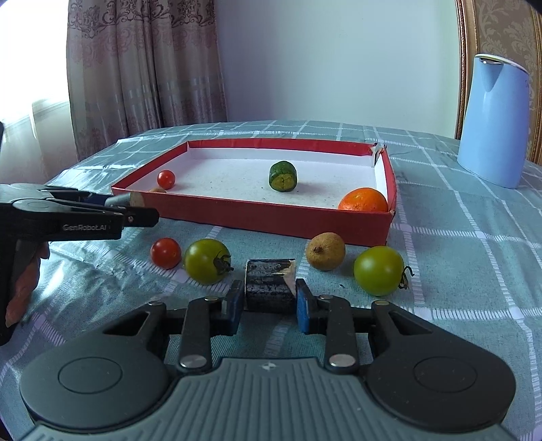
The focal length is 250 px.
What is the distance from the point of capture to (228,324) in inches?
3.59

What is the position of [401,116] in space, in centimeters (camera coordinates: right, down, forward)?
(57.8, -47.2, 91.2)

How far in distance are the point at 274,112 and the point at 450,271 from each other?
1255 millimetres

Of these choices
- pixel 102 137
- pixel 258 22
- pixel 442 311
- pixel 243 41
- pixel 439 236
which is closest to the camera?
pixel 442 311

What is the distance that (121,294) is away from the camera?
17.1cm

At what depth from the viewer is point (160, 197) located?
0.816ft

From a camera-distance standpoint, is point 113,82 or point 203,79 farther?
point 203,79

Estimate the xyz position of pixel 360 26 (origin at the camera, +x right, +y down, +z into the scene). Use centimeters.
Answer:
(39.8, -85.8, 78.2)

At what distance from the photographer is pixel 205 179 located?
1.126ft

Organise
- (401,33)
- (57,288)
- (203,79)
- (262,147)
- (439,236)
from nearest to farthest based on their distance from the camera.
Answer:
(57,288)
(439,236)
(262,147)
(401,33)
(203,79)

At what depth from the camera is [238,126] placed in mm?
639

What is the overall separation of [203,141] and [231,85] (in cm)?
109.0

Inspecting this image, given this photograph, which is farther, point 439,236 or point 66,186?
point 66,186

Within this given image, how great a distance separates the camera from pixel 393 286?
0.487 ft

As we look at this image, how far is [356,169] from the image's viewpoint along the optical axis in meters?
0.335

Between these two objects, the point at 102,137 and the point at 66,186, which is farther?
the point at 102,137

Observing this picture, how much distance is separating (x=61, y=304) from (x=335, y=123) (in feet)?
2.205

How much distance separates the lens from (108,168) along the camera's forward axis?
1.534ft

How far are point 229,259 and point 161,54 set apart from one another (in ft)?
3.874

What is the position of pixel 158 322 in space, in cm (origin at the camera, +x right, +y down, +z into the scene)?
(-3.7, 3.2, 7.6)

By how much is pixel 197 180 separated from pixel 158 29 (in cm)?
104.7

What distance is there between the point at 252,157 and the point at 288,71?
37.56 inches

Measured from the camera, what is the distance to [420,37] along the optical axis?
0.667 meters
